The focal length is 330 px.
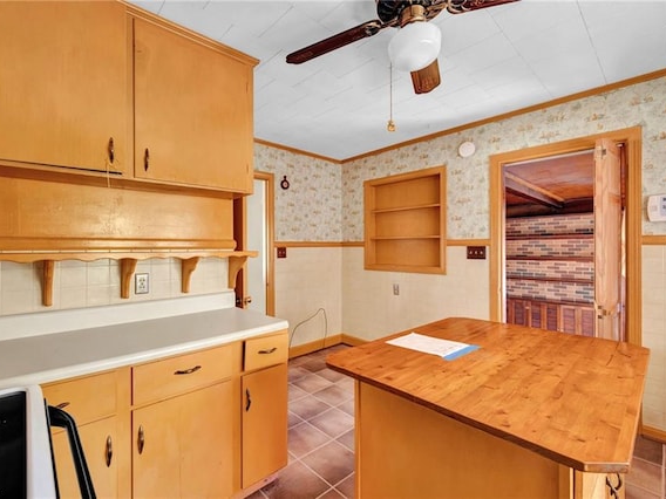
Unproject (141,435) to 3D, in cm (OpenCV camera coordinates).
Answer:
(-79, 77, 135)

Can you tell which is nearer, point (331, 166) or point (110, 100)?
point (110, 100)

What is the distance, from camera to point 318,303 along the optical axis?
4106 mm

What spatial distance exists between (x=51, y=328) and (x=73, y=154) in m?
0.84

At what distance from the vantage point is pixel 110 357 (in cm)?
127

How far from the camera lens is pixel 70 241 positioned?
159cm

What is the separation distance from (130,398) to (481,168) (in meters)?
3.12

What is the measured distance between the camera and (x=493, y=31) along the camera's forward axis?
1.78 m

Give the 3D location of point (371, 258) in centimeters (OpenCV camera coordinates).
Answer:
(46, 11, 410)

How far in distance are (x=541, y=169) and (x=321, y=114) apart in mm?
2732

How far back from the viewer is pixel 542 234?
215 inches

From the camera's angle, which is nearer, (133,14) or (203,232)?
(133,14)

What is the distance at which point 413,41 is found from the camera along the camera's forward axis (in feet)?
4.56

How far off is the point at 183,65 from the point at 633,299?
127 inches

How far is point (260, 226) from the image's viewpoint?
11.6 ft

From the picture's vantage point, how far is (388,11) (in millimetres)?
1465

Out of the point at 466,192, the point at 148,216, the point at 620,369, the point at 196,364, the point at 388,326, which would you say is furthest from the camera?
the point at 388,326

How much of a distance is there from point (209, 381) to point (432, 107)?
256cm

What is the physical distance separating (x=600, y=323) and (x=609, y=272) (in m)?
0.33

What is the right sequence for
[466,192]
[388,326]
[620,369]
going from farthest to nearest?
[388,326], [466,192], [620,369]

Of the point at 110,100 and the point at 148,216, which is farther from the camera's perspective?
the point at 148,216

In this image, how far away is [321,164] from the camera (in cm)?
415

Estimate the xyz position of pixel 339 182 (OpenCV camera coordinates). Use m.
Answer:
(0.08, -0.89, 4.38)
